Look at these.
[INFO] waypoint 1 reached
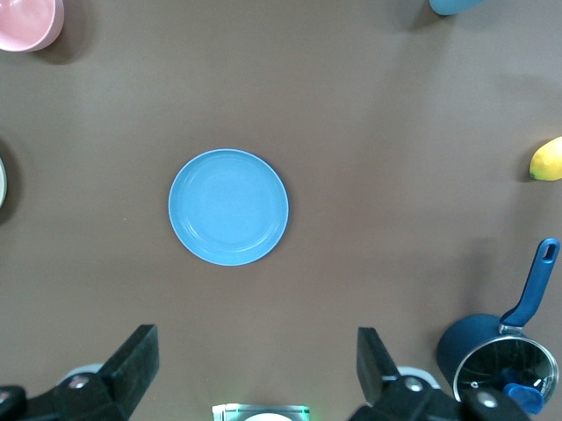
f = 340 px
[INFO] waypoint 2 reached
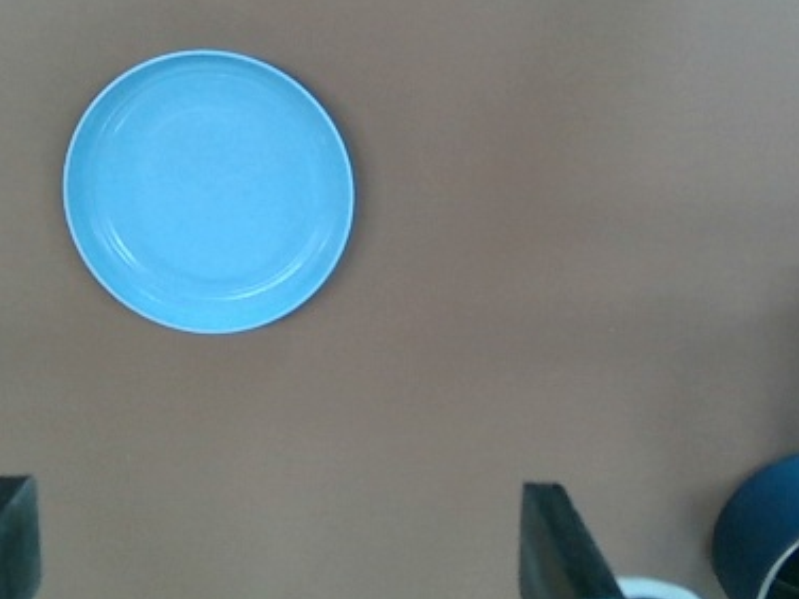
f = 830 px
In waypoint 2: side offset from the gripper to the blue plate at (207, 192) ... 8.1cm to the left
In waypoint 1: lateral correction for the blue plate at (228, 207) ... 7.9cm to the left
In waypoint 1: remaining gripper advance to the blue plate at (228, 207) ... 42.9cm
